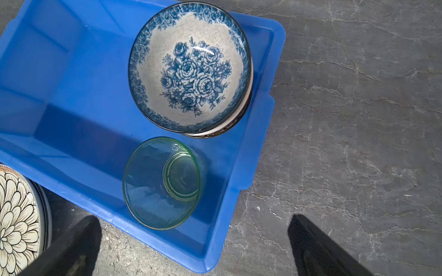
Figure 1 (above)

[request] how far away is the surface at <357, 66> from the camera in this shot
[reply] ~30.1 centimeters.
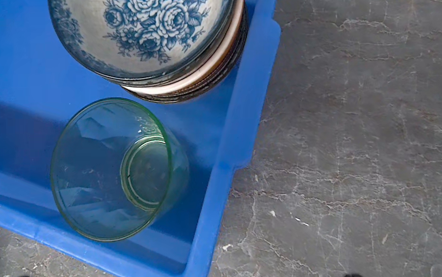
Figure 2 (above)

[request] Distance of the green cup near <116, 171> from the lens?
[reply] ~27.8 centimeters.
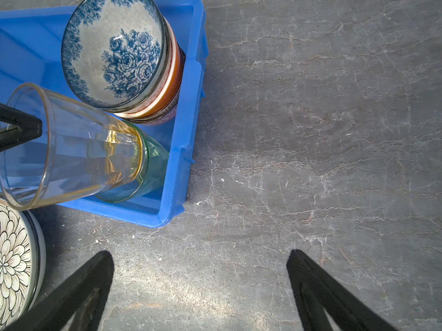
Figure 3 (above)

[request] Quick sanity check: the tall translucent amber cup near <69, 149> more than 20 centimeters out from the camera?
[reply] No.
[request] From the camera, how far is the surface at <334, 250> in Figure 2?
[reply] ~27.1 centimeters.
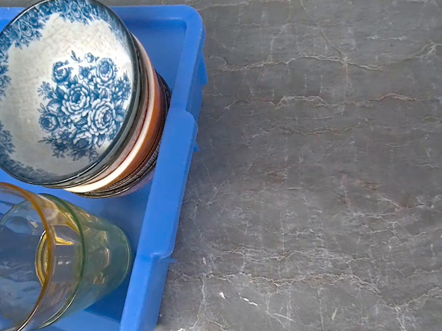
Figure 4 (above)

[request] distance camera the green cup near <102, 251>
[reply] ~20.5 centimeters.
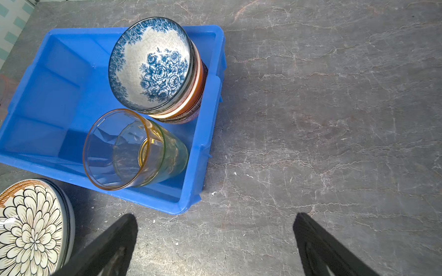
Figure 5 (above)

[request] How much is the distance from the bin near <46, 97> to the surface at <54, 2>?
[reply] ~42.6 centimeters.
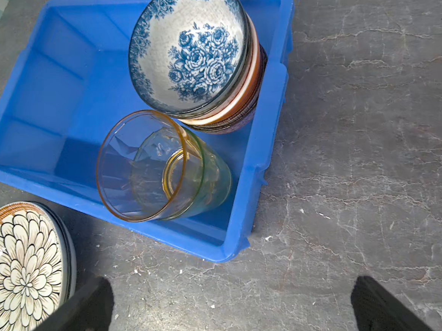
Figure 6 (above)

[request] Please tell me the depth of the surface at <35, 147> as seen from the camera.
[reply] ~39.2 centimeters.
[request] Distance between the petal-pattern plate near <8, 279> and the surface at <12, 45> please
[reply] ~45.9 centimeters.
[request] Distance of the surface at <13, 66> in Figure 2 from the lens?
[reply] ~31.4 centimeters.
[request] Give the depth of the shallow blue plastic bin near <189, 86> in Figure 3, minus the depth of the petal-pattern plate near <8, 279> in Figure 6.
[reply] -20.2 centimeters.
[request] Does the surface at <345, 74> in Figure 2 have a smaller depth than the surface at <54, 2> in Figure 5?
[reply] Yes.
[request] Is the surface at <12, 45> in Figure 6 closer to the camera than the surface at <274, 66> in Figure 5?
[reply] No.
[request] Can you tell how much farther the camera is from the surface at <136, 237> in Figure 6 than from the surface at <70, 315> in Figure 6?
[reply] ~27.3 centimeters.
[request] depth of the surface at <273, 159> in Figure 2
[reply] ~28.5 centimeters.
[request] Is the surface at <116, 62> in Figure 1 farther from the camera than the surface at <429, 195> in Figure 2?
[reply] Yes.
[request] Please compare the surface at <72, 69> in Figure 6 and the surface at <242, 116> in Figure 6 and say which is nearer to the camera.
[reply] The surface at <242, 116> in Figure 6.
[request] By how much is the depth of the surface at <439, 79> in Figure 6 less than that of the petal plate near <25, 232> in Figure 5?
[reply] 5.4 centimeters.
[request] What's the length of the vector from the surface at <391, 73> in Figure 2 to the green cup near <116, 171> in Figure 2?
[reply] ~25.4 centimeters.
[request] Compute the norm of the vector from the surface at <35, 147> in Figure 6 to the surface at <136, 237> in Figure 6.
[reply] ~20.4 centimeters.
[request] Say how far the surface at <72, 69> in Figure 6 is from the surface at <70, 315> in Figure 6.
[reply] ~43.2 centimeters.
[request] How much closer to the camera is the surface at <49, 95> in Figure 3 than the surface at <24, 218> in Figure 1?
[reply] 17.0 centimeters.
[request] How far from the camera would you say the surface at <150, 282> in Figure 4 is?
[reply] ~18.0 centimeters.
